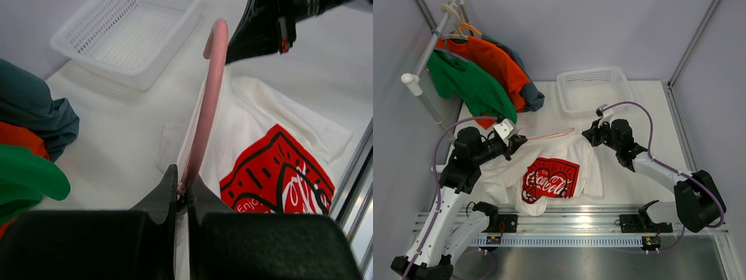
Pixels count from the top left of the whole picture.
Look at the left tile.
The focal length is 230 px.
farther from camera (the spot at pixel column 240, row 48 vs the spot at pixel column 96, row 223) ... spot at pixel column 240, row 48
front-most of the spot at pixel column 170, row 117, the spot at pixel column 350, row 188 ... spot at pixel column 350, row 188
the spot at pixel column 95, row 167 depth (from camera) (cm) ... 47
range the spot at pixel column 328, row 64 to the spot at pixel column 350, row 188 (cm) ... 29
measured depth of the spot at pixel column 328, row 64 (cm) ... 52
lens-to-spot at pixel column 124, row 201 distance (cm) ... 43
